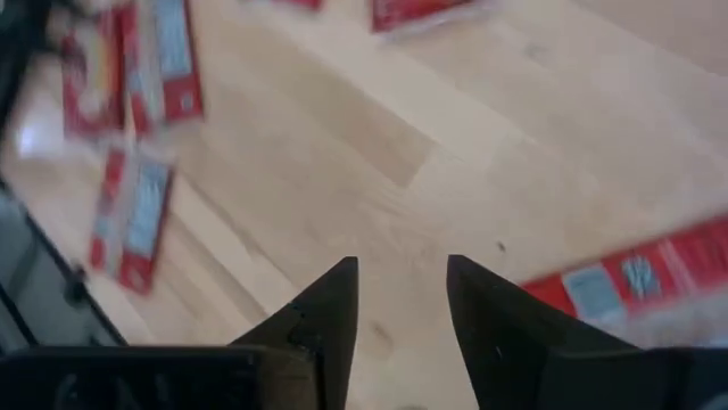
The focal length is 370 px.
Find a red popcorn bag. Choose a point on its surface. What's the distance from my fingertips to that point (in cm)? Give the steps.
Where the fingertips would meet: pixel (401, 271), depth ~ 10.9 cm
Red popcorn bag: pixel (138, 175), depth ~ 42.9 cm
Forward = object depth - fingertip depth = 42.9 - 10.9 = 32.0 cm
Right of the fingertips ~ -27.6 cm
Down from the fingertips ~ -5.7 cm
Straight-line distance = sqrt(forward**2 + right**2 + down**2) = sqrt(32.0**2 + (-27.6)**2 + (-5.7)**2) = 42.6 cm
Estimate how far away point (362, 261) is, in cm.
33.6
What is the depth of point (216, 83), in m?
0.396
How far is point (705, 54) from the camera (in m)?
0.240
